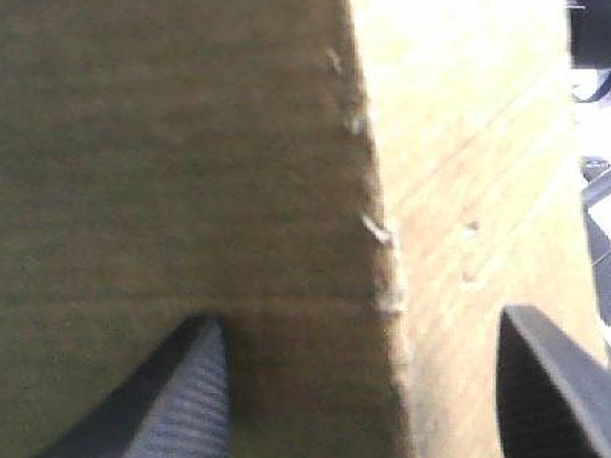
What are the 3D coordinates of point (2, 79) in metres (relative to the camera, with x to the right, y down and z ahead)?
(-0.045, -0.023, 0.116)

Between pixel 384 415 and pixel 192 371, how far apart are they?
0.03 m

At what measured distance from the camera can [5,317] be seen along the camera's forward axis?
0.13 m

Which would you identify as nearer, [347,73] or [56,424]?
[347,73]

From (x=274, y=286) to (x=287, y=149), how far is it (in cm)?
2.1

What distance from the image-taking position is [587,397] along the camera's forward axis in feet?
0.29

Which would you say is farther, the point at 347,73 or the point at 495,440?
the point at 495,440

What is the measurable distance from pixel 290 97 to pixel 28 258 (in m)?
0.06

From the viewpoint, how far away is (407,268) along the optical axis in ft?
0.37

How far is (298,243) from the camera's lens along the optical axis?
0.11 m

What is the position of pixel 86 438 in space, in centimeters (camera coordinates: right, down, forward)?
(-2.3, 2.2, 8.6)

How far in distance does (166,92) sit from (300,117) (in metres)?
0.02

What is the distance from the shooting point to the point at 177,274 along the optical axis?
4.66 inches

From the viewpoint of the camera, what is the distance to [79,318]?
0.13 meters

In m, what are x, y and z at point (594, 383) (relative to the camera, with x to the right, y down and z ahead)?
(0.035, 0.018, 0.091)

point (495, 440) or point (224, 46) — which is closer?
point (224, 46)

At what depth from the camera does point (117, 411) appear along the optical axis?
0.09m

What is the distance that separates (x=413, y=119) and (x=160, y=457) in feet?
0.19

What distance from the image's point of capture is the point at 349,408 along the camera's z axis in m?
0.12

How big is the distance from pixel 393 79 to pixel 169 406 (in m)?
0.05

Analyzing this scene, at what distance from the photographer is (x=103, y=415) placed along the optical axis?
0.295 ft
